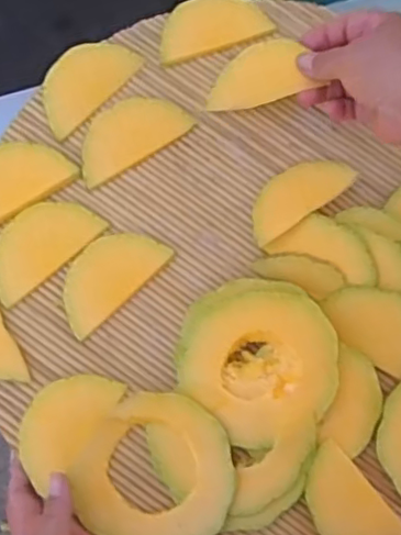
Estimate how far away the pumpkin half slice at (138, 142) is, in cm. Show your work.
Endpoints: (81, 174), (187, 111)
True span ≈ 9.8 cm
Span in pixels = √((187 - 81)² + (174 - 111)²) = 123 px
Focal length ≈ 650 px
Distance = focal length · true span / span in pixels = 650 · 9.8 / 123 = 51.8 cm
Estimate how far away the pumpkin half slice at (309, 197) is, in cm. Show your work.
Endpoints: (254, 236), (352, 168)
True span ≈ 9.1 cm
Span in pixels = √((352 - 254)² + (236 - 168)²) = 119 px
Distance = focal length · true span / span in pixels = 650 · 9.1 / 119 = 49.7 cm
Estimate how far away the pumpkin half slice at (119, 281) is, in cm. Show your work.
Endpoints: (73, 334), (167, 245)
True span ≈ 9.9 cm
Span in pixels = √((167 - 73)² + (334 - 245)²) = 129 px
Distance = focal length · true span / span in pixels = 650 · 9.9 / 129 = 49.9 cm
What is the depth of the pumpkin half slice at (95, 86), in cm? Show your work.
Endpoints: (51, 131), (136, 54)
True span ≈ 9.3 cm
Span in pixels = √((136 - 51)² + (131 - 54)²) = 115 px
Distance = focal length · true span / span in pixels = 650 · 9.3 / 115 = 52.6 cm
